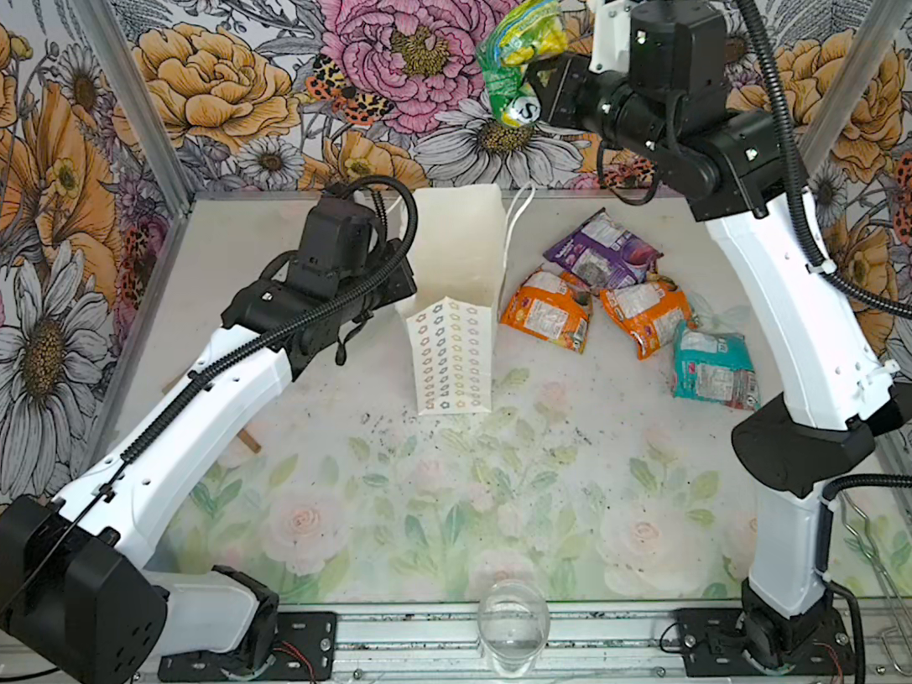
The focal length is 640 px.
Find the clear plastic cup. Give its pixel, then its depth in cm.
(514, 618), 78.6 cm
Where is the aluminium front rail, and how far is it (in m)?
(892, 639), 0.772 m
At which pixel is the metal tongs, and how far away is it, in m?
(898, 644), 0.764 m
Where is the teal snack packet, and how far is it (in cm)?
(703, 368), 95.0 cm
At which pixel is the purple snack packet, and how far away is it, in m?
(603, 253), 1.054 m
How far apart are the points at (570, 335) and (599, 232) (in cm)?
18.8
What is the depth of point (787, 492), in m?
0.53
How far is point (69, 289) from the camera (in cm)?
92.5
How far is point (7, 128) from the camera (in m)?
0.80
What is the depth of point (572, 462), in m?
0.90
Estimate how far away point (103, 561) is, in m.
0.39
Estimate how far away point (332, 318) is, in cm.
56.7
